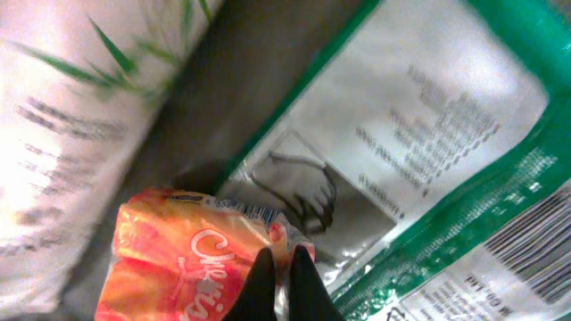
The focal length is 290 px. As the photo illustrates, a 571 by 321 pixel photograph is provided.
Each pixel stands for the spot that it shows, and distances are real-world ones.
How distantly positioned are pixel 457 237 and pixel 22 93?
0.14 metres

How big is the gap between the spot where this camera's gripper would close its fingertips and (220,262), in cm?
2.1

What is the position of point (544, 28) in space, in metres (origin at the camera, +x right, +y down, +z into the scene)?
(0.078, -0.040, 0.086)

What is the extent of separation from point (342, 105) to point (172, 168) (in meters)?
0.07

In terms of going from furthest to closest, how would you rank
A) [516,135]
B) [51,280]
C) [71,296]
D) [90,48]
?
[71,296]
[51,280]
[516,135]
[90,48]

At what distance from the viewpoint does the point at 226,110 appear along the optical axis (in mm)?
108

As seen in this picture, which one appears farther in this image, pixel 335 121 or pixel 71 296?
pixel 71 296

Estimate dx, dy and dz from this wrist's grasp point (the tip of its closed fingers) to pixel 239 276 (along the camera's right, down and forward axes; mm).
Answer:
(-14, 4, 0)

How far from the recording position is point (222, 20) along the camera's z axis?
10.1 cm

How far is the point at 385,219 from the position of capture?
4.06 inches

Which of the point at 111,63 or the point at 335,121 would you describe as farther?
the point at 335,121

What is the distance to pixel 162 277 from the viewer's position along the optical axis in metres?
0.10

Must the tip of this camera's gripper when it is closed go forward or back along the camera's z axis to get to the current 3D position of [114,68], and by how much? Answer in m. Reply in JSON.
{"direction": "back", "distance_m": 0.019}

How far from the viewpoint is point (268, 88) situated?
10.4cm

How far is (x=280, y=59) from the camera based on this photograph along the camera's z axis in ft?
0.33

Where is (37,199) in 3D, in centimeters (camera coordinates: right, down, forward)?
(-7.7, 1.2, 8.9)

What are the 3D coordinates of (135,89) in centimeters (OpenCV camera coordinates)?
(-4.4, -2.1, 8.4)

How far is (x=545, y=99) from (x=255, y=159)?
0.10m

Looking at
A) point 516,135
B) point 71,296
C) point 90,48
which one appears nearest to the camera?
point 90,48

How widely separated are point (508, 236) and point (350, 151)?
63 mm

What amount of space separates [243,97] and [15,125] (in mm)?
65

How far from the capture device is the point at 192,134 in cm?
11.3

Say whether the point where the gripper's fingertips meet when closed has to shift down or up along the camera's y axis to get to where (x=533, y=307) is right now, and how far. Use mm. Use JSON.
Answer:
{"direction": "down", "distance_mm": 21}

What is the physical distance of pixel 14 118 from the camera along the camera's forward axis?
2.94 inches

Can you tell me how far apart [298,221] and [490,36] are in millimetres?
86

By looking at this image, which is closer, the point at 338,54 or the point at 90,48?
the point at 90,48

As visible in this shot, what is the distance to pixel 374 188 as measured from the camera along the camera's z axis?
101mm
